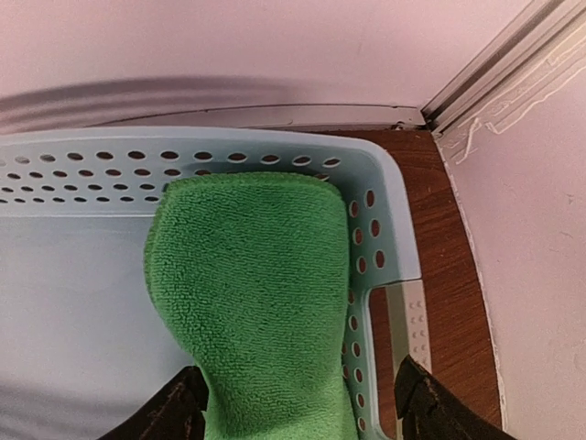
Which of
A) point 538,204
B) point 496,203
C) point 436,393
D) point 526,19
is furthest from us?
point 496,203

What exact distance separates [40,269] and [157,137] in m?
0.127

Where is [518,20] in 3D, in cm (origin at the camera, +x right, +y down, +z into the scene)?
(17.8, -15.8, 16.9)

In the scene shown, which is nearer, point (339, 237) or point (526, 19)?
point (339, 237)

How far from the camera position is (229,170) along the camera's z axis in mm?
140

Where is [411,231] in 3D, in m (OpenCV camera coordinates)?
(0.050, 0.006, 0.130)

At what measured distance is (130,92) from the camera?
0.181 meters

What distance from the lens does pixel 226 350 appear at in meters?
0.106

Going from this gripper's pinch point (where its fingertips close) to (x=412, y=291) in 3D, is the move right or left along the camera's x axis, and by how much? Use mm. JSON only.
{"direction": "right", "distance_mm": 46}

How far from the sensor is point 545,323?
0.219m

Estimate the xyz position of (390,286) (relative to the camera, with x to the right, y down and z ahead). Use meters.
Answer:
(0.040, 0.029, 0.128)

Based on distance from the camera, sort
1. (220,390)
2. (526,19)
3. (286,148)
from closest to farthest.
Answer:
1. (220,390)
2. (286,148)
3. (526,19)

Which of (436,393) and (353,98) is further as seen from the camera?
(353,98)

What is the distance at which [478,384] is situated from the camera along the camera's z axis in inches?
8.24

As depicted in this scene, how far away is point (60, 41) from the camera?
11.8 cm

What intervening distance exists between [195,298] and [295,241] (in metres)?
0.046

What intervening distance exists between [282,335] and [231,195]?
59mm

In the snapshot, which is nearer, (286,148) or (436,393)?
(436,393)

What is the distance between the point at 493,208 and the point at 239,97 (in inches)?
10.33

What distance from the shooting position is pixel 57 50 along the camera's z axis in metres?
0.122

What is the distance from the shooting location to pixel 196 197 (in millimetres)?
119

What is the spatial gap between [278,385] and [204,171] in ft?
0.322

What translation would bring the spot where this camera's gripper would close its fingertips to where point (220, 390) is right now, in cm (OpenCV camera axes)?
(-3.1, 1.0, 0.9)

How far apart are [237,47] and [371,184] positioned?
0.121 m

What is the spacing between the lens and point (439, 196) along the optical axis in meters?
0.252

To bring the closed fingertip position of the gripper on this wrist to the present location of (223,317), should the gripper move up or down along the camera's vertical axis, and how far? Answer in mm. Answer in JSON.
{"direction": "up", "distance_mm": 18}

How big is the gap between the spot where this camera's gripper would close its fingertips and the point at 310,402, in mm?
27
